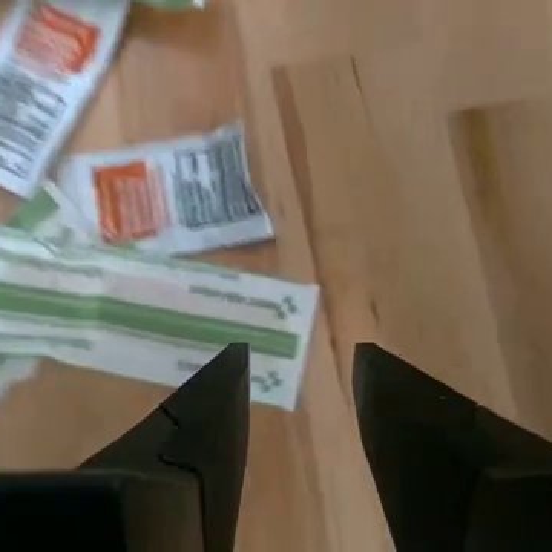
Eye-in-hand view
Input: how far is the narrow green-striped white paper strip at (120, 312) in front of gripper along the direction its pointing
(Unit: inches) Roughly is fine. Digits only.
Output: 1
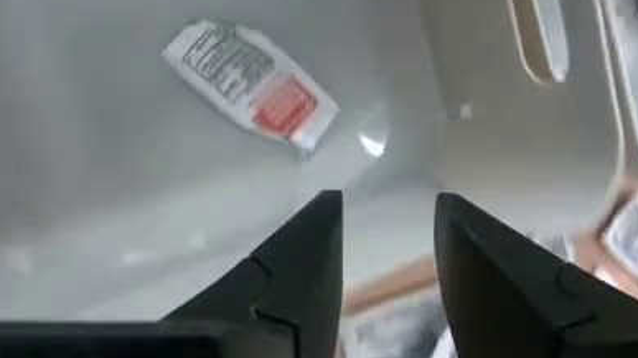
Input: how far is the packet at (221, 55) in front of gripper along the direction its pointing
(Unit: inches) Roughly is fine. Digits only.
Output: 3
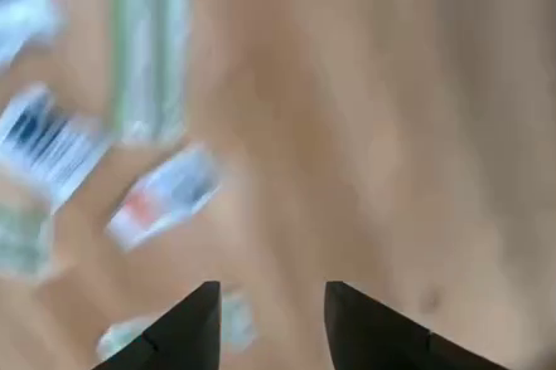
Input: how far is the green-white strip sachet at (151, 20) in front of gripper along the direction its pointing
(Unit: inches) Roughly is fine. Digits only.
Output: 4
